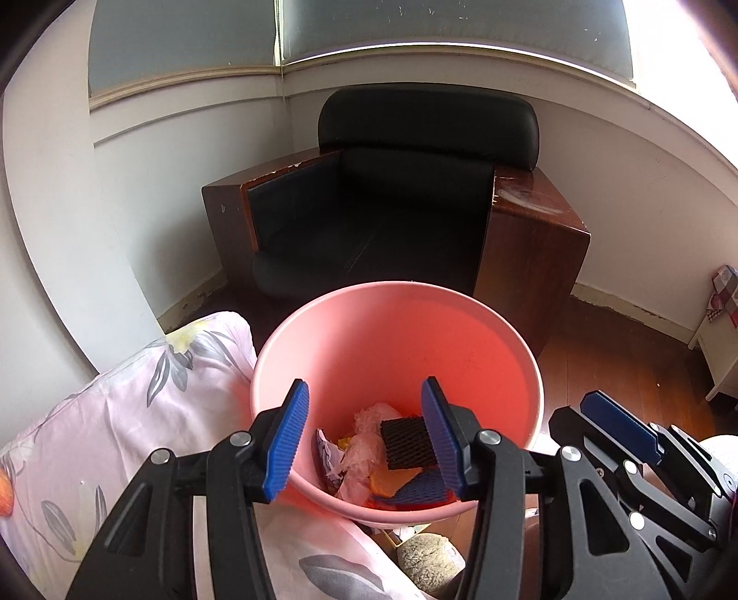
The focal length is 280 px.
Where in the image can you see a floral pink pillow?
(116, 416)

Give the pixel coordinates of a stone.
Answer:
(429, 559)

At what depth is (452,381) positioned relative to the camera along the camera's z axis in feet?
1.022

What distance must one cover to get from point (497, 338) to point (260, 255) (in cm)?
63.4

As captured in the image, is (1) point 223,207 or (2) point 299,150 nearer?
(1) point 223,207

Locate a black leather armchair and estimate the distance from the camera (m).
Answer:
(392, 208), 0.904 m

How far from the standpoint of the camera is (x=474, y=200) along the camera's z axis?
0.785 m

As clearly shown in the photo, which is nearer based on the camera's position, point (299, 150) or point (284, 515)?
point (284, 515)

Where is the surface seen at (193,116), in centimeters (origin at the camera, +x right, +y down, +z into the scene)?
(-67.8, -76.9, 75.5)

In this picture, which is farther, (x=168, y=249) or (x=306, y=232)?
(x=168, y=249)

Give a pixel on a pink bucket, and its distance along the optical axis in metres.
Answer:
(461, 342), 0.284 metres

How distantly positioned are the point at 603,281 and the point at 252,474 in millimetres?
1450

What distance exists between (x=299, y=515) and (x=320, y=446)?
0.151 metres

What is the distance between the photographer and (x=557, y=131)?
704 mm

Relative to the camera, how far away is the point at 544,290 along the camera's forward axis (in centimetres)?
42.9

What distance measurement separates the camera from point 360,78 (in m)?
0.895

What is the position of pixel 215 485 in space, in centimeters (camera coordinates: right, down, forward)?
(-3.8, 4.3, 5.4)

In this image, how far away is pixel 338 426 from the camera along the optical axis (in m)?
0.341

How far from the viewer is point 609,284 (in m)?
0.953

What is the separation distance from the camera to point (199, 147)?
852 mm

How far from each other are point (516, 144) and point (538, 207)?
0.476 metres
